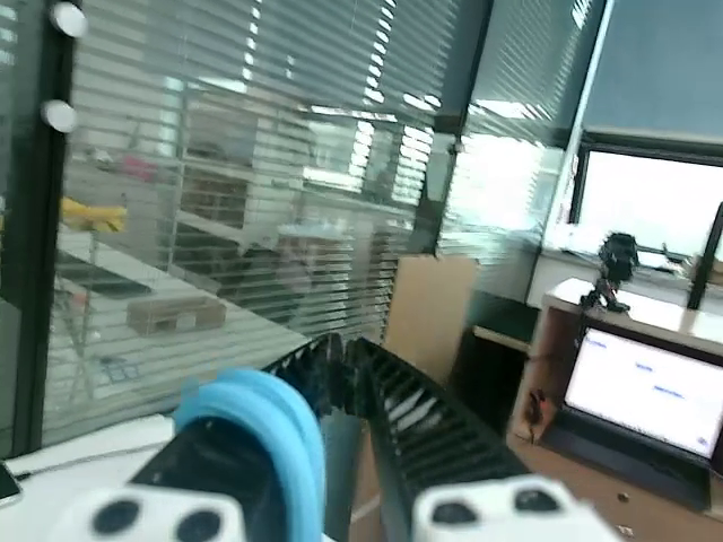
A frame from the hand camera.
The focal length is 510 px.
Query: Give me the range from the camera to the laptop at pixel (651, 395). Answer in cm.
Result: 113.3 cm
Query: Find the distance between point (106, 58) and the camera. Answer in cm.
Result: 56.1 cm
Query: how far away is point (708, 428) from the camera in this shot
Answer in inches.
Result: 42.7 in
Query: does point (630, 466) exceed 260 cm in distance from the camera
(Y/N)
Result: N
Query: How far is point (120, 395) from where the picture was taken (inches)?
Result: 29.0 in
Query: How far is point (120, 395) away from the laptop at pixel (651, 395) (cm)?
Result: 107.2 cm
